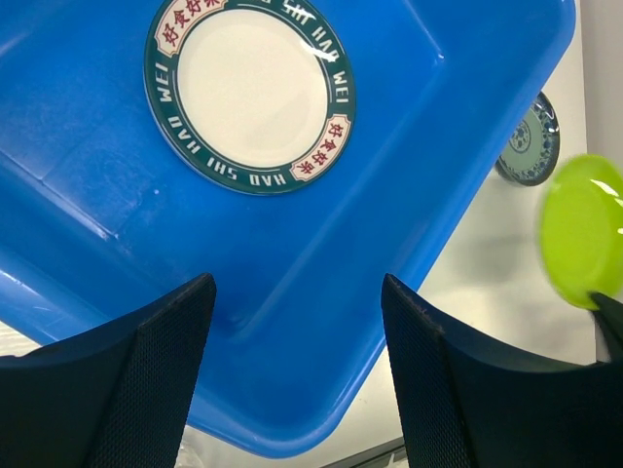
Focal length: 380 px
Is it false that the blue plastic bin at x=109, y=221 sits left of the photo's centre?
no

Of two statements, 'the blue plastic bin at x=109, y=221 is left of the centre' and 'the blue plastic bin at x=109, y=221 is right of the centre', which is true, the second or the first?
the first

